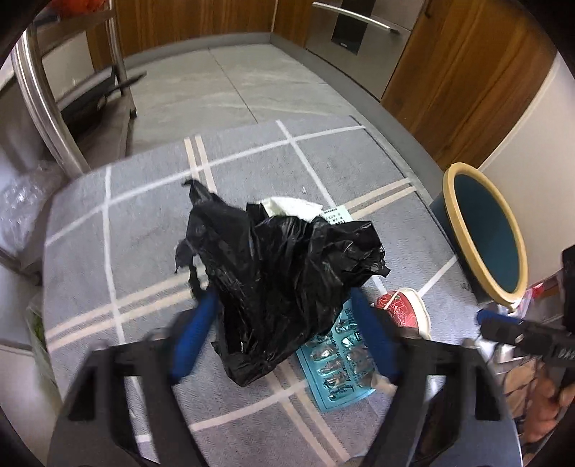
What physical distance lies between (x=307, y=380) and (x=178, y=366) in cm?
12.8

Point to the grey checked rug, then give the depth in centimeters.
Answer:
(144, 223), 19.3 centimeters

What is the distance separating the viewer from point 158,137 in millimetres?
557

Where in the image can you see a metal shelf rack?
(40,108)

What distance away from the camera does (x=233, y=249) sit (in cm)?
10.7

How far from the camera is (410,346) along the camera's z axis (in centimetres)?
6.4

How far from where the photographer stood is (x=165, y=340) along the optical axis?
67 mm

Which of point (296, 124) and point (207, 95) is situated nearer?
point (296, 124)

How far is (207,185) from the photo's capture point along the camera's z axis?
0.736 feet

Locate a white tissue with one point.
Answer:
(288, 207)

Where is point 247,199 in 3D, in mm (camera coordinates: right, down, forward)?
(-38, -37, 224)

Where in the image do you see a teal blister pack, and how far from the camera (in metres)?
(338,363), 0.153 metres

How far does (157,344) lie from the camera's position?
0.064m

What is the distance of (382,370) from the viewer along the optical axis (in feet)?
0.212

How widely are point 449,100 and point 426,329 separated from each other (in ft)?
2.042

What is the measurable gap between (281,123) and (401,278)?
0.255 metres

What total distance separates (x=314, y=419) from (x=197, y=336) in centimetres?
14.0

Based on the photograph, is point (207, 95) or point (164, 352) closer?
point (164, 352)

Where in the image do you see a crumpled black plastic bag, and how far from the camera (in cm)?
[284, 273], 11.5 cm

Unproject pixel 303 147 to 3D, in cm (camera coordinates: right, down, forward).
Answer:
(2.5, -11.5, 27.0)

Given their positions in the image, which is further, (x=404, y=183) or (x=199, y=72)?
(x=199, y=72)

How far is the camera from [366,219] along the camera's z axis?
23.3cm
